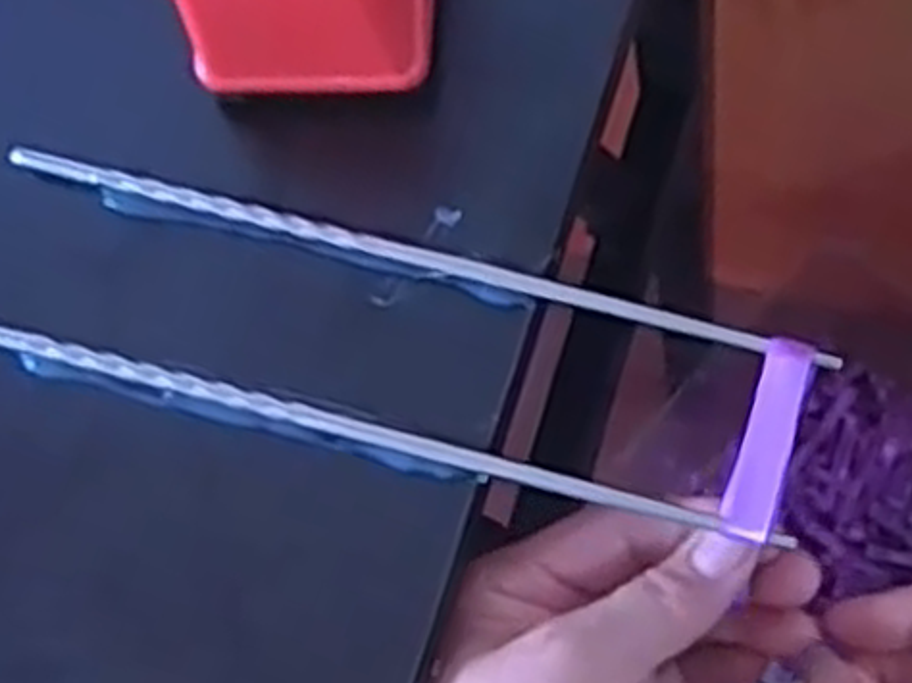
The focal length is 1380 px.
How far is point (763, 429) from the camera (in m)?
0.329
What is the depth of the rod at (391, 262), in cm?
35.5
